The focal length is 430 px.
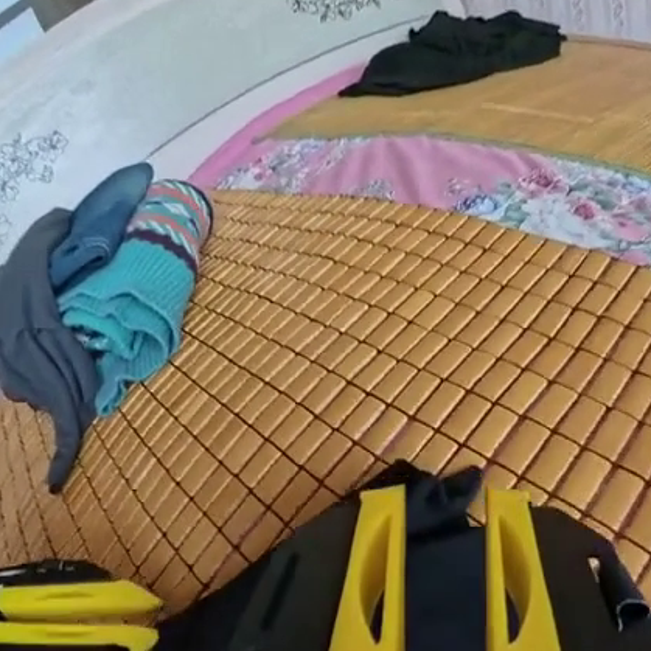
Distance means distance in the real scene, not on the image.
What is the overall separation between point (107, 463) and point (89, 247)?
22.0 centimetres

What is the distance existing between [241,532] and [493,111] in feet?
2.246

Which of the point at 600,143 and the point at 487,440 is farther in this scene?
the point at 600,143

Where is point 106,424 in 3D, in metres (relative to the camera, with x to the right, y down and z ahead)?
(-0.241, 0.088, 0.451)

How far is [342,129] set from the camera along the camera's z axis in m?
0.808

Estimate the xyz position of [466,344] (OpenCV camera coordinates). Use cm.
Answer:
(10.1, 1.1, 31.0)

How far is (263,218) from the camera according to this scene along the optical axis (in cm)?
63.0

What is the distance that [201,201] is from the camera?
627mm

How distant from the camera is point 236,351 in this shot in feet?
1.385

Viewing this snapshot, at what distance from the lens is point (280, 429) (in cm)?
32.7

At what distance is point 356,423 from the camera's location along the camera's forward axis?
0.984 feet

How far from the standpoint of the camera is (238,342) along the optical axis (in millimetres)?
431

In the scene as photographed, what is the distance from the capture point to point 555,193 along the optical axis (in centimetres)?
41.9

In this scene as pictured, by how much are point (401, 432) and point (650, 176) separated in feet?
1.324

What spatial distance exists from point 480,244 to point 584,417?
0.208 metres

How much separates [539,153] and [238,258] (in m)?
0.386

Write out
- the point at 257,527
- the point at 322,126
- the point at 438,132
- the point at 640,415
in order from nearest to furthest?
1. the point at 640,415
2. the point at 257,527
3. the point at 438,132
4. the point at 322,126

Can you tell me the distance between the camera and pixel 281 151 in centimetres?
84.7

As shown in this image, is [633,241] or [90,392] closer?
[633,241]

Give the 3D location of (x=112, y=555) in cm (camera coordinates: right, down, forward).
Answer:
(-19.2, 17.2, 32.1)

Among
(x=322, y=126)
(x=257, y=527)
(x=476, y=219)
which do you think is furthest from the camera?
(x=322, y=126)

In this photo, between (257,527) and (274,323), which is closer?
(257,527)

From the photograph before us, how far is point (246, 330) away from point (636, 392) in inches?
13.64
